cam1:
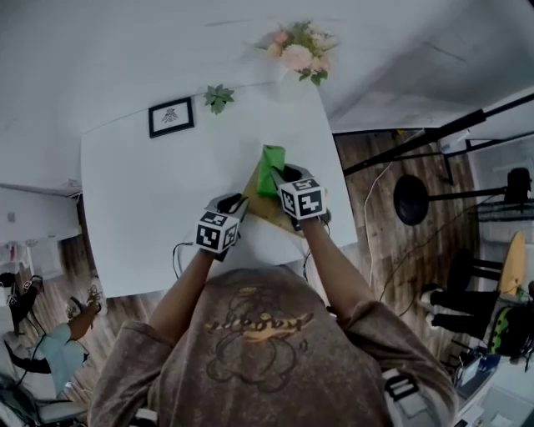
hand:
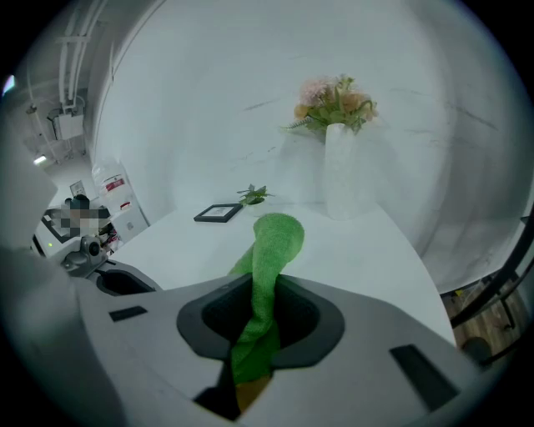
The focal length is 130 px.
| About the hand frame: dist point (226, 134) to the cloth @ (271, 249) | 16 inches |
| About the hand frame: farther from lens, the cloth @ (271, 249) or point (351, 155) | Point (351, 155) |
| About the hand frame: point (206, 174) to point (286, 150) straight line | 13 inches |
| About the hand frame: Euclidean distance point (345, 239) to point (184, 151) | 25 inches |
